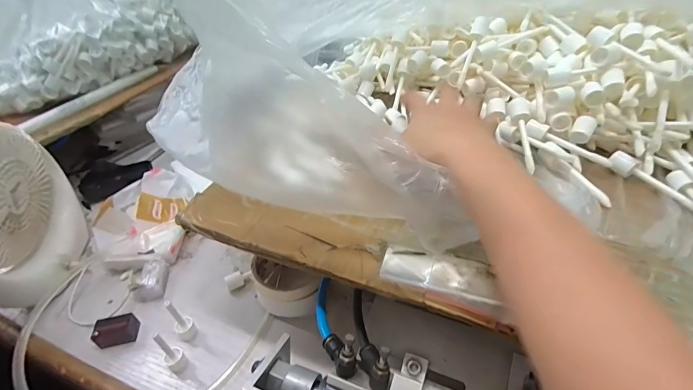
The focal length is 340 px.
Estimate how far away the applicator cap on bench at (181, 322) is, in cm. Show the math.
Endpoints: (164, 300), (193, 338)
True span ≈ 5.1 cm
Span in pixels = √((193 - 164)² + (338 - 300)²) = 48 px
Depth = focal length · true span / span in pixels = 340 · 5.1 / 48 = 36.1 cm
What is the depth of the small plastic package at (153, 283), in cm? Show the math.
Endpoints: (151, 259), (151, 301)
True span ≈ 5.2 cm
Span in pixels = 301 - 259 = 42 px
Depth = focal length · true span / span in pixels = 340 · 5.2 / 42 = 42.1 cm
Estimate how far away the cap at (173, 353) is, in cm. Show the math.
Endpoints: (157, 333), (180, 372)
True span ≈ 4.6 cm
Span in pixels = √((180 - 157)² + (372 - 333)²) = 45 px
Depth = focal length · true span / span in pixels = 340 · 4.6 / 45 = 34.8 cm
